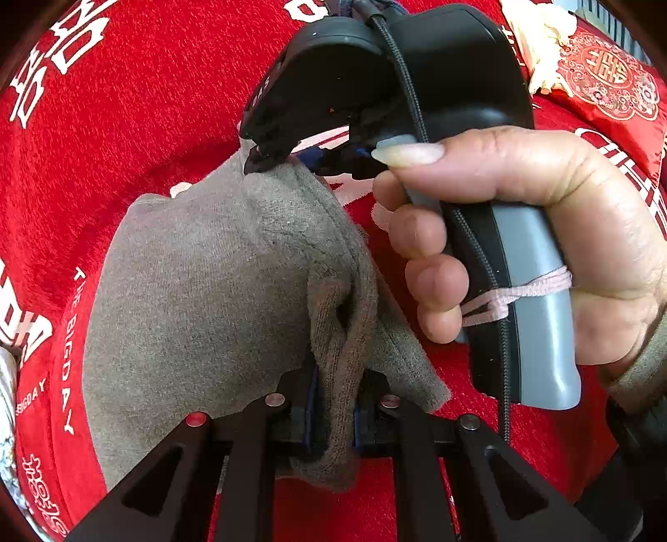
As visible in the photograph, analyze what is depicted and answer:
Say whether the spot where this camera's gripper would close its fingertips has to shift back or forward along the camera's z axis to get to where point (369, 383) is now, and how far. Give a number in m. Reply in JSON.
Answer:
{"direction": "back", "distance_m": 0.037}

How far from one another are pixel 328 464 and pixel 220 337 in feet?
0.278

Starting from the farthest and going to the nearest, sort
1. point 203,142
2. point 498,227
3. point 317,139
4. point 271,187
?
point 317,139, point 203,142, point 271,187, point 498,227

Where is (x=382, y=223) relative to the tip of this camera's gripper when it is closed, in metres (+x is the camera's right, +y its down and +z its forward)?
(0.035, -0.081, 0.056)

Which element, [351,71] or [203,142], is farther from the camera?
[203,142]

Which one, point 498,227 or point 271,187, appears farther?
point 271,187

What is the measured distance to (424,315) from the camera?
0.272 feet

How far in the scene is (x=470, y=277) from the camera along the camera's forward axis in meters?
0.073

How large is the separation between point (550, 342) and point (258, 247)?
0.469 ft

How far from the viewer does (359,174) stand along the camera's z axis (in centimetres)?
16.7

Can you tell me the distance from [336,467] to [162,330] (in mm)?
122

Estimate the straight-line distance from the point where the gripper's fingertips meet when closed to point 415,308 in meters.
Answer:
0.054

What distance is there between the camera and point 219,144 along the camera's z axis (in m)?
0.263

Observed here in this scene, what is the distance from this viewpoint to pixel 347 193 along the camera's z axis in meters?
0.215

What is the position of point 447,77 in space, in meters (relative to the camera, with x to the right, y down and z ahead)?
(0.031, -0.057, 0.049)

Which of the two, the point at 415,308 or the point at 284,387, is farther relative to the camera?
the point at 415,308

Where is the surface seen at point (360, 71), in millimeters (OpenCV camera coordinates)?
(8, -71, 63)

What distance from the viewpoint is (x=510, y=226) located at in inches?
2.42

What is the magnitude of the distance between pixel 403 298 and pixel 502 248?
0.299ft

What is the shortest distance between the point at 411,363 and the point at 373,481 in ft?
0.216

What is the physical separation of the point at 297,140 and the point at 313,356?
109mm

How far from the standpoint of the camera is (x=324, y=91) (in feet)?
0.252

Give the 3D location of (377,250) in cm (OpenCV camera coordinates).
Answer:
(2.9, -2.3, 17.5)

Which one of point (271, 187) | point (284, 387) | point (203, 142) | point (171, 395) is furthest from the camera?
point (203, 142)

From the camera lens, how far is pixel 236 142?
27.4 centimetres

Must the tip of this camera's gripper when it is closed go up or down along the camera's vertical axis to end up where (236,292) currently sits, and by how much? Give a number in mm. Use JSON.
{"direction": "up", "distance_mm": 30}

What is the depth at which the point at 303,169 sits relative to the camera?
150 mm
